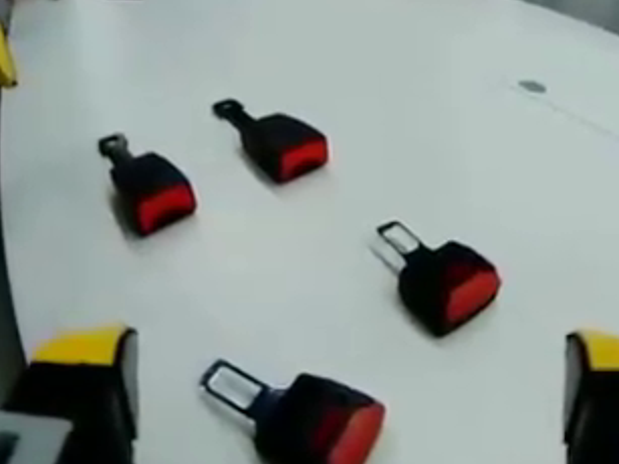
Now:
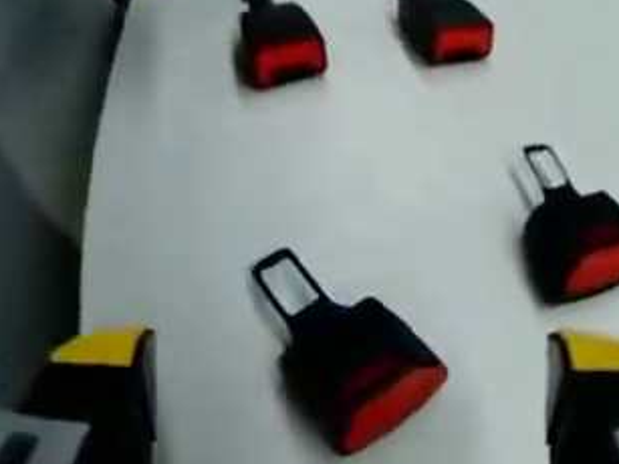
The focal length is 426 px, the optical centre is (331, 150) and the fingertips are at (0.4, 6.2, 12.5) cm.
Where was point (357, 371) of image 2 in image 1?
[316, 426]
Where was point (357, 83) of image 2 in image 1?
[224, 212]
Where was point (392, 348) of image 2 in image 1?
[335, 401]
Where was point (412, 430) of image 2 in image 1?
[375, 461]
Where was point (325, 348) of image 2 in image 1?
[281, 419]
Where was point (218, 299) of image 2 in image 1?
[181, 414]
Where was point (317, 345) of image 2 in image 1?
[274, 420]
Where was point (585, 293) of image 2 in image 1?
[463, 319]
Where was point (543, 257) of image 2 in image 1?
[419, 304]
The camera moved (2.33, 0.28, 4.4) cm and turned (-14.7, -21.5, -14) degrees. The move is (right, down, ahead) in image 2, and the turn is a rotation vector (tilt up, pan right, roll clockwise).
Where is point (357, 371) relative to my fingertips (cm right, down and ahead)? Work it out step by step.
Same point in image 1: (316, 426)
Lens distortion: too large to triangulate
Depth ≈ 12.9 cm
Right of the camera ≈ 0.9 cm
Down from the camera ≈ 7.4 cm
Offset = (right, down, depth) − fingertips = (0.9, 7.4, 12.9) − (0.4, 6.2, 12.5) = (0.5, 1.2, 0.4) cm
Between the fingers? maybe
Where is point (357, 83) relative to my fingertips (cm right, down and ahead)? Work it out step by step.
Same point in image 1: (224, 212)
Lens distortion: too large to triangulate
Depth ≈ 27.0 cm
Right of the camera = (x − centre x) × depth / focal length = (357 − 331) × 27.0 / 426 = 1.6 cm
Down from the camera = (y − centre y) × depth / focal length = (83 − 150) × 27.0 / 426 = -4.2 cm
Offset = (right, down, depth) − fingertips = (1.6, -4.2, 27.0) − (0.4, 6.2, 12.5) = (1.2, -10.4, 14.5) cm
Between the fingers? no
